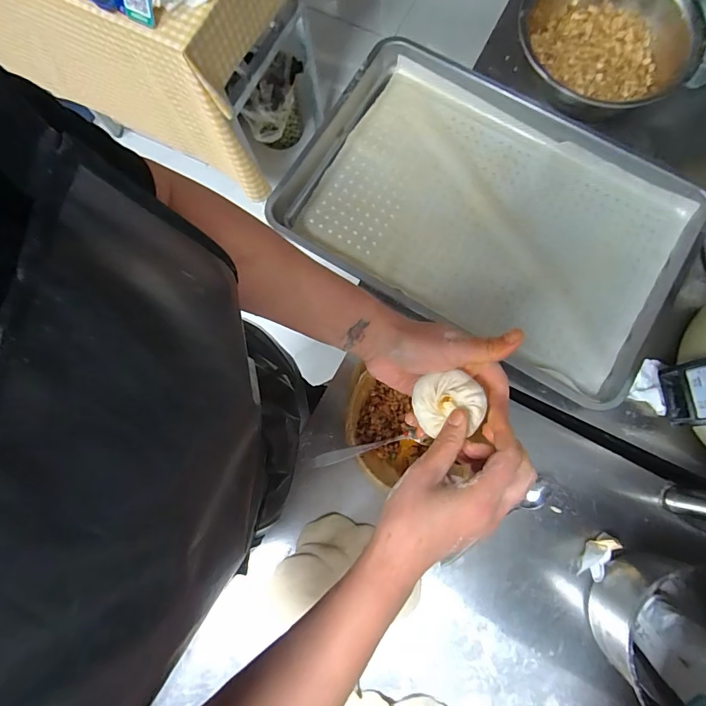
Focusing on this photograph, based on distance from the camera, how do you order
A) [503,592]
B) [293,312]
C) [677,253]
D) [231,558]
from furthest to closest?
[677,253]
[503,592]
[293,312]
[231,558]

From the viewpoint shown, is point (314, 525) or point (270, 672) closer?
point (270, 672)

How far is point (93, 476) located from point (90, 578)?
0.04 meters

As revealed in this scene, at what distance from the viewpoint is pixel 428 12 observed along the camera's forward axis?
1822mm

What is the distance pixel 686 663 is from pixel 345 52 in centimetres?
222.1

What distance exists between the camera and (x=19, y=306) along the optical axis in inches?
7.13

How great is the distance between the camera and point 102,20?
36.71 inches

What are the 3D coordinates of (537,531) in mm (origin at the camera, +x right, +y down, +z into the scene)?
(260, 251, 566)

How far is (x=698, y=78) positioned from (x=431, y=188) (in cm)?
46.9

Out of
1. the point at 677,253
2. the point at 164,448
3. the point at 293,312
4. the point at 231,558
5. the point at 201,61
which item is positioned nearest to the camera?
the point at 164,448

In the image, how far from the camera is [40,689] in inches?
6.53

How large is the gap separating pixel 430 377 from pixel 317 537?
1.117ft

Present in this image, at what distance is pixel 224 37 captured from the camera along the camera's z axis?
977 millimetres

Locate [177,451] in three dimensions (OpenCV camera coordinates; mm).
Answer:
(-93, 54, 229)

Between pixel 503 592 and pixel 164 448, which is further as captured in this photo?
pixel 503 592

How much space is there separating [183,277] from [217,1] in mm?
964

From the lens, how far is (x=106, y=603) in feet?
0.61

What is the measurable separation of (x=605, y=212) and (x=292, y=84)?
46.12 inches

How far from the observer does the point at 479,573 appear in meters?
0.56

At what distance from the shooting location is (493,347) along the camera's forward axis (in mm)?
347

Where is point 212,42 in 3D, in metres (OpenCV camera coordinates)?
(-0.302, -0.676, 0.954)

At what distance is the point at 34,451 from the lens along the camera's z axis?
17.3cm

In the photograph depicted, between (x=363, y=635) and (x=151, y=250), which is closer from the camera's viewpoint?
(x=151, y=250)
